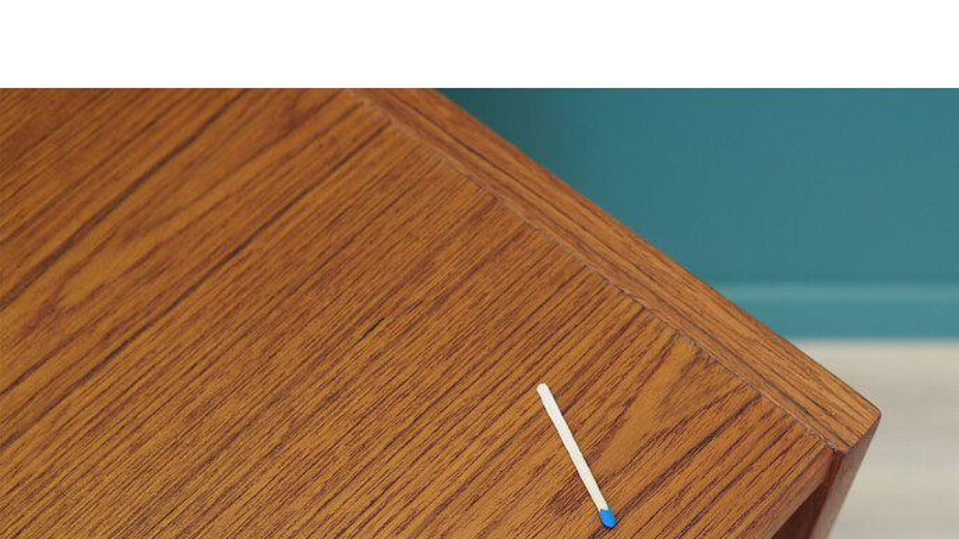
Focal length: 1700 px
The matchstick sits 463 millimeters from the camera.
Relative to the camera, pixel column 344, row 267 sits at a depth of 493 millimeters.
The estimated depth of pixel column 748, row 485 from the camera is 462 millimeters.
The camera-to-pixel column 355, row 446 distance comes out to 468 millimeters.
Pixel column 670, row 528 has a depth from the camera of 456 millimeters.
